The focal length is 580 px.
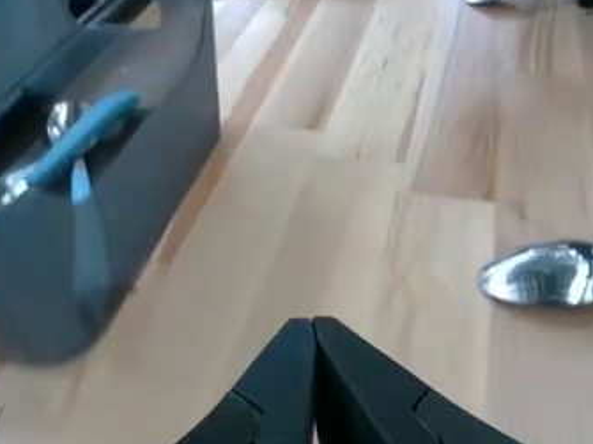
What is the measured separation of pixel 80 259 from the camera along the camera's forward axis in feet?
0.667

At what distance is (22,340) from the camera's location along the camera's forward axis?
20.5 centimetres

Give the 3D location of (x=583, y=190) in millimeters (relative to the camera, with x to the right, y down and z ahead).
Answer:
(130, -14, 268)

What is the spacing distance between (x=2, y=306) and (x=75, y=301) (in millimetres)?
26

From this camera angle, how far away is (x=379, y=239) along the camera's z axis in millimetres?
254

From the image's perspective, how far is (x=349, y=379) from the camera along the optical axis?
78 mm

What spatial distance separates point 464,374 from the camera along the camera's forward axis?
202 mm

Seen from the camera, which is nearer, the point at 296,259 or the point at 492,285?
the point at 492,285

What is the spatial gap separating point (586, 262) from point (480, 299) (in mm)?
42

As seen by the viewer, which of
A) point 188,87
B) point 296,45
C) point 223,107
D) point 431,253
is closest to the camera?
point 431,253

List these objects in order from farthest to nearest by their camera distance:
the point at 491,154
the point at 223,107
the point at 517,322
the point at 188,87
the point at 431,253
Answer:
the point at 223,107, the point at 491,154, the point at 188,87, the point at 431,253, the point at 517,322

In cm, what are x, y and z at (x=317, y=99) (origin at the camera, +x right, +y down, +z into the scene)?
(1.2, -7.2, 34.4)

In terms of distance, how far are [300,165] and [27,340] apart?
15.5 cm

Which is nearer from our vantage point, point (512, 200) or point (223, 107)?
point (512, 200)

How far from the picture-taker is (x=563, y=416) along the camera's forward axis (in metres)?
0.188

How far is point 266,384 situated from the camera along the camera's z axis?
0.075 metres

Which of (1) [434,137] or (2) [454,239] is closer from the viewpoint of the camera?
(2) [454,239]

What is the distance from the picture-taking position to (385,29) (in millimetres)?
404

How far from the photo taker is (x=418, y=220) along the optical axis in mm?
262

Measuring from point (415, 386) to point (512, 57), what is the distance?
0.332 metres

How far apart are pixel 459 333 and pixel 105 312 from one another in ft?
0.454

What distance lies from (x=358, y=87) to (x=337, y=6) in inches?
4.74

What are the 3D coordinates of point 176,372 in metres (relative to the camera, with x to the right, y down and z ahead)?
(-0.045, 0.056, 0.211)
